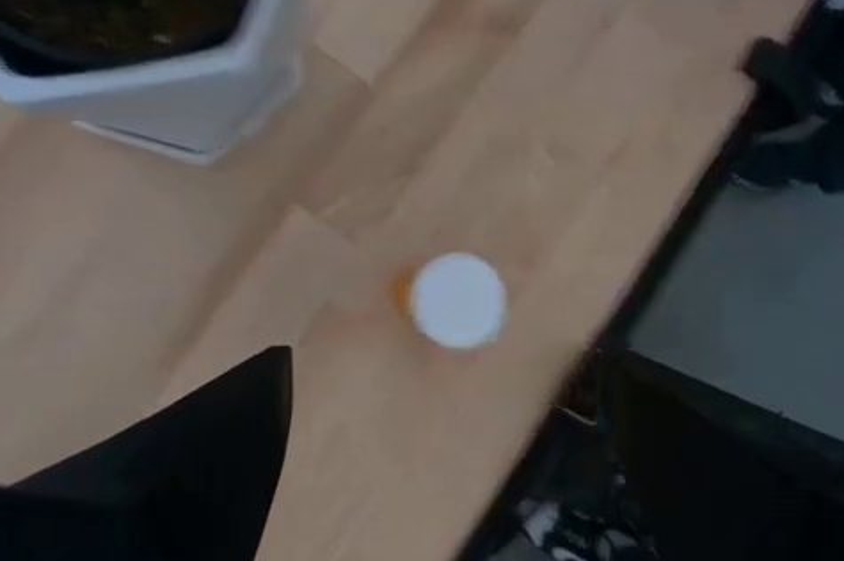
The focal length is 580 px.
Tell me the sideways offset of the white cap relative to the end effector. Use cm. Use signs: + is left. -1.7
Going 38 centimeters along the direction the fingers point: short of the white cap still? Nope
